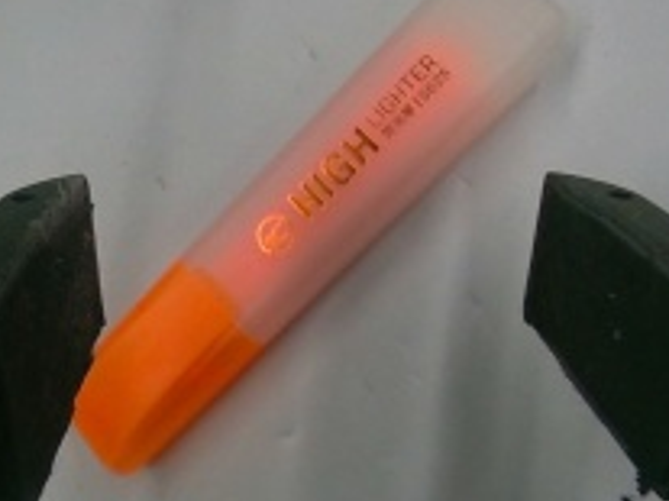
camera range to the orange highlighter at pixel (328, 205) (centimetres):
13
camera range to the point at (405, 269) (centimetres):
14
camera range to the point at (412, 486) (centimetres):
13
camera range to the point at (134, 30) (centimetres):
16
camera range to the point at (250, 444) (centimetres):
14
